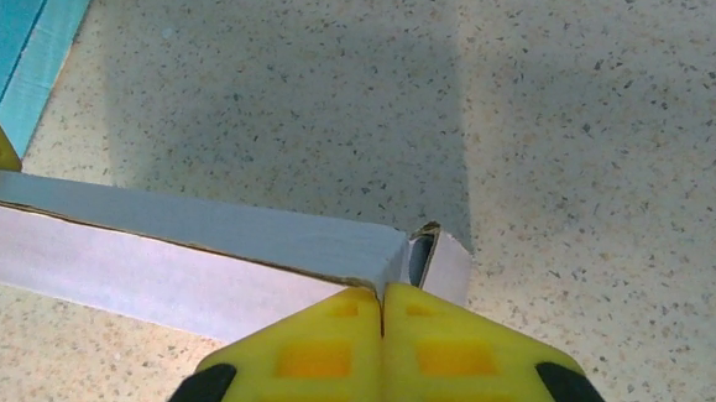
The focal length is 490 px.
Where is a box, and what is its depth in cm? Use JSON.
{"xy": [219, 270], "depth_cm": 9.3}
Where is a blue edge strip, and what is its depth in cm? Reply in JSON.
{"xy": [19, 109], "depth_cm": 30.5}
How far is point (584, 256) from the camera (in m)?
0.213
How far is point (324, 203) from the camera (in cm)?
25.2
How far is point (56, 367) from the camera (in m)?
0.273
